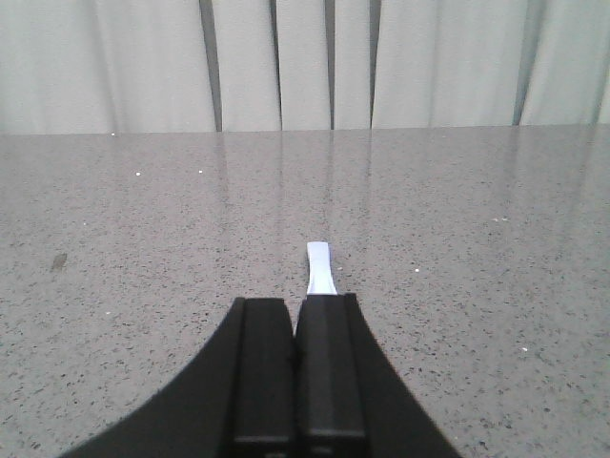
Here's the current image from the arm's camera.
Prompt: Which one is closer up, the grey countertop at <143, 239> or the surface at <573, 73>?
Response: The grey countertop at <143, 239>

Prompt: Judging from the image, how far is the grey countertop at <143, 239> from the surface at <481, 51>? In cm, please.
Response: 56.8 cm

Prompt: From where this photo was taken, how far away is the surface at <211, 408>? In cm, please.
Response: 7.0 cm

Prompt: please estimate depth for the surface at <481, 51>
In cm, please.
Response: 70.6 cm

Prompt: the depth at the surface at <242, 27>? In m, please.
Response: 0.677 m

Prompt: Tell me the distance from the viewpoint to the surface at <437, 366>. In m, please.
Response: 0.264 m

